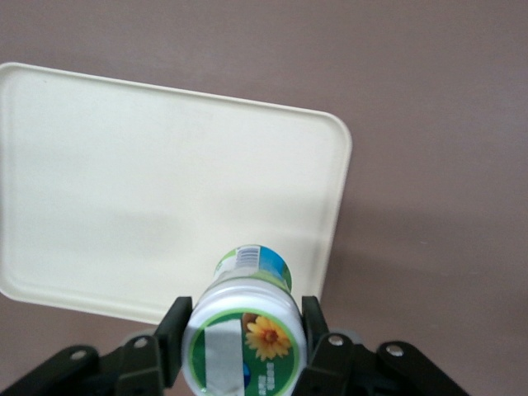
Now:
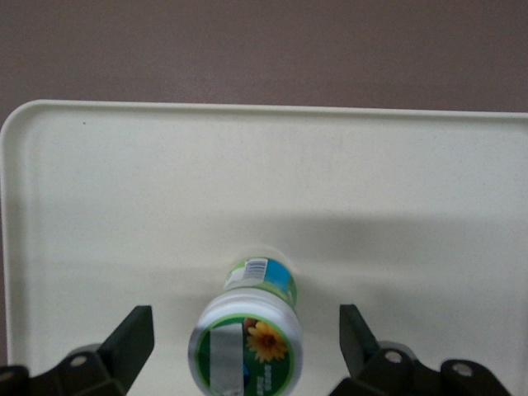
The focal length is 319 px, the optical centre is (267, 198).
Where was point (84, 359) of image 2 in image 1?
on the gripper
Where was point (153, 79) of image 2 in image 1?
[93, 57]
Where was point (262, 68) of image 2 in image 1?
[165, 59]
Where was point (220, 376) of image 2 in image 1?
moved
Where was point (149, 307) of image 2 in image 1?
on the gripper
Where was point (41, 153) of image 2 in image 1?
[13, 97]
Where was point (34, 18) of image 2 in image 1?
[9, 0]
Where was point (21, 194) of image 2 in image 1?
out of view
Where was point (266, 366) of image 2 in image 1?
moved
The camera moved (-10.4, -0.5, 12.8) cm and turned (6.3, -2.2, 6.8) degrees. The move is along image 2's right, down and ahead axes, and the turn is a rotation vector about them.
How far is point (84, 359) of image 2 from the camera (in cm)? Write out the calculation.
Same point in image 1: it moves with the camera, so can't triangulate
Depth ~ 9.6 cm
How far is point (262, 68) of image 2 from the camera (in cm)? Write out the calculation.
Same point in image 1: (165, 59)
Lens distortion: small
With the camera's turn undone = (165, 59) rotated by (-6.3, 2.2, -6.8) degrees = (169, 112)
Parallax in x = 169 - 262 = -93 px
Pixels from centre = 169 - 267 = -98 px
Depth = (focal length * move right - pixels from centre * move ahead) / parallax = (319 * (-10.4) - (-98) * 12.8) / (-93) = (-3317.6 - (-1254.4)) / (-93) = -2063.2 / (-93) = 22.2 cm
